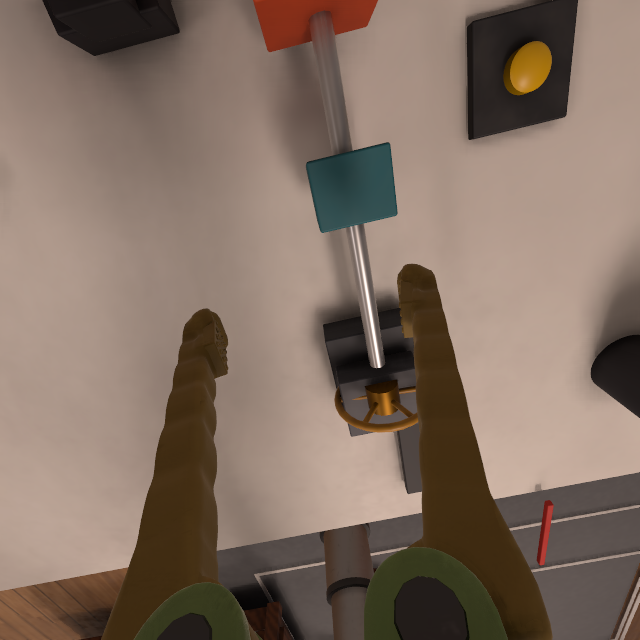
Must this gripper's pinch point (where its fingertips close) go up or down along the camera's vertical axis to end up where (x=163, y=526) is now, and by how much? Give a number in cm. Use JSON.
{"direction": "down", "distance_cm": 5.0}

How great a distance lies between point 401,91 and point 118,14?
0.760ft

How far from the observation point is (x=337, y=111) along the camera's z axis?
0.223 m

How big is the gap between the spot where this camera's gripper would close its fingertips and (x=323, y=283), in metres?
0.199

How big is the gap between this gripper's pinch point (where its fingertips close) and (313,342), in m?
0.231

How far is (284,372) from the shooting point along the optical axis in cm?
41.8

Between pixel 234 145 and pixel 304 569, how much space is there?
92.63 inches

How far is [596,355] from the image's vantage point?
43.1 cm

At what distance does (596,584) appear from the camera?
7.097 ft

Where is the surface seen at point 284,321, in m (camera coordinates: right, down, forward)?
(-0.044, 0.002, 0.387)

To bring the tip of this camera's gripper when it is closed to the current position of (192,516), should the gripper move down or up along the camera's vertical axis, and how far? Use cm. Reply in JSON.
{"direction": "down", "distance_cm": 4.9}

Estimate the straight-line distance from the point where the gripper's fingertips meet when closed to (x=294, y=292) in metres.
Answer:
0.201

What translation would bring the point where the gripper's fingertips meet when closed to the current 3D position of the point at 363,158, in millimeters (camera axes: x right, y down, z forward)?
(36, -105, 43)

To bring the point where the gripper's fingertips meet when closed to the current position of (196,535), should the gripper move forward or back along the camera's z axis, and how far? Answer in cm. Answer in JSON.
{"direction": "back", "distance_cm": 11.1}

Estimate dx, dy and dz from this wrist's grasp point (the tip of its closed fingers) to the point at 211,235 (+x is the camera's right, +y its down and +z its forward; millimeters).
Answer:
(-113, -85, 166)

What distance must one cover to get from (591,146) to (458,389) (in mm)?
394

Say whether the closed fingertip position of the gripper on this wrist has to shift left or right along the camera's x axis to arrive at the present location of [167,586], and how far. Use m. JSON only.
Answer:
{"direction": "left", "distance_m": 0.021}

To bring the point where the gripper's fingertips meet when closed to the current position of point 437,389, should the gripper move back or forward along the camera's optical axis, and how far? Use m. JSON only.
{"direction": "back", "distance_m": 0.091}

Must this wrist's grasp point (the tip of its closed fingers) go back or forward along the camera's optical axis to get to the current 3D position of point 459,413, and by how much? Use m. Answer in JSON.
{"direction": "back", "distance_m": 0.098}

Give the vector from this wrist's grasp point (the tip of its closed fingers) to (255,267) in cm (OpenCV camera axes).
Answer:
(-6.8, -5.3, 18.3)
